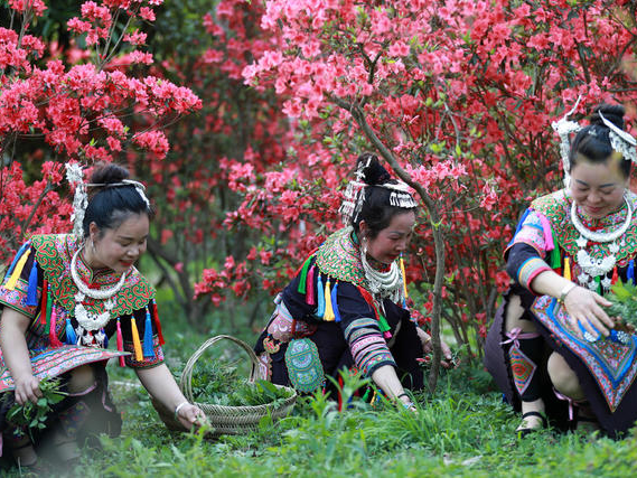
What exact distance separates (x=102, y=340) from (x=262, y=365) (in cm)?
127

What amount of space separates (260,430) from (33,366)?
1012 mm

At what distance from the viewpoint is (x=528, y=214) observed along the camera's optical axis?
6820mm

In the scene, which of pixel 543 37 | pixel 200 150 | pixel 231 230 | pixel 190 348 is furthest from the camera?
pixel 200 150

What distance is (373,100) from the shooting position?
8795 mm

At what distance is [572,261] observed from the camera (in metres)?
6.69

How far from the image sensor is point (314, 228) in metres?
10.4

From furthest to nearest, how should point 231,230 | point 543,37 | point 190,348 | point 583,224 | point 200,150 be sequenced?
point 200,150 > point 190,348 > point 231,230 > point 543,37 > point 583,224

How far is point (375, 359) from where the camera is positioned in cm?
704

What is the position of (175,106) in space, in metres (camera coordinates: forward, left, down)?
(8.69, 0.77, -0.71)

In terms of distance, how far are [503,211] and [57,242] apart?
2.96 meters

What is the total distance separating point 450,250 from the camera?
9.54 metres

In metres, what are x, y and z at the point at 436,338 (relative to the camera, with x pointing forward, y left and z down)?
(7.78, -0.57, 0.48)

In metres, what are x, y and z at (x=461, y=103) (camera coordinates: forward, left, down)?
(9.00, -0.80, -0.76)

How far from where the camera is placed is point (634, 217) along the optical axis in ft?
21.4

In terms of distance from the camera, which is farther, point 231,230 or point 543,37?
point 231,230

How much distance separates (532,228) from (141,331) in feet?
5.92

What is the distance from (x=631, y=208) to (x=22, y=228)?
3.63 metres

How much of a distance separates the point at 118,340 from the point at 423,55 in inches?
79.2

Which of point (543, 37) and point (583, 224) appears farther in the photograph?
point (543, 37)

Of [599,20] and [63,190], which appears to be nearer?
[599,20]

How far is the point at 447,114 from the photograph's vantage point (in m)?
8.75

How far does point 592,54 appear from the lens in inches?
337
